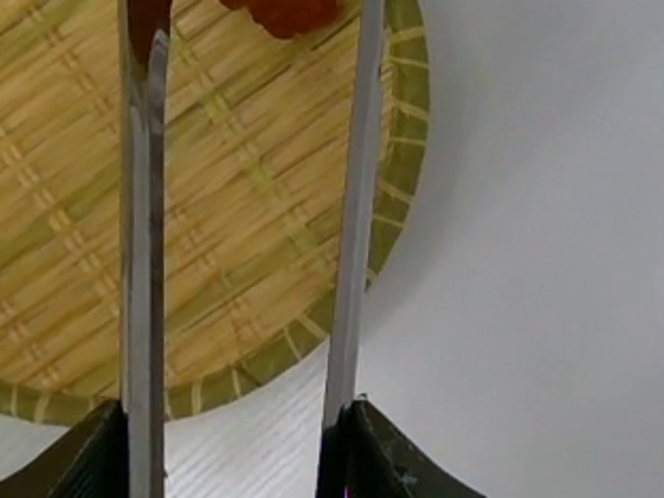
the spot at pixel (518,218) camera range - 0.254 m
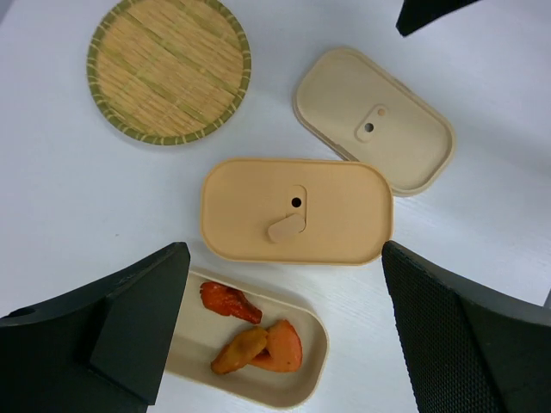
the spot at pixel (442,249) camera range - 0.376 m
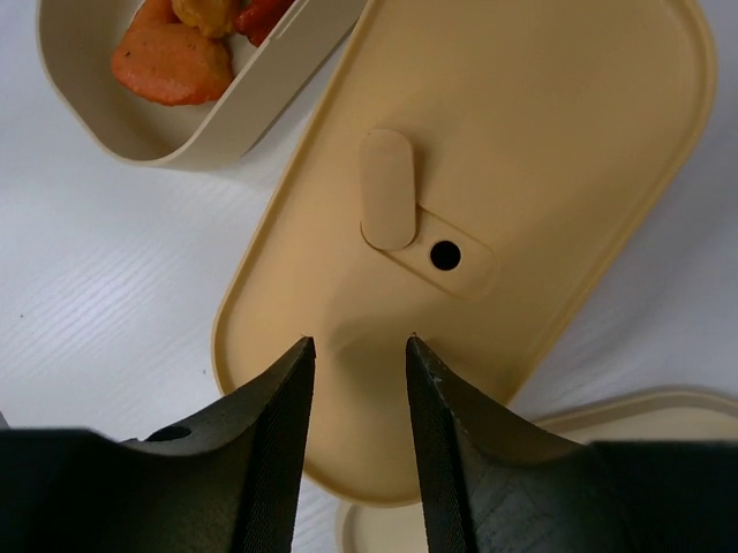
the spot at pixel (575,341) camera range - 0.180 m
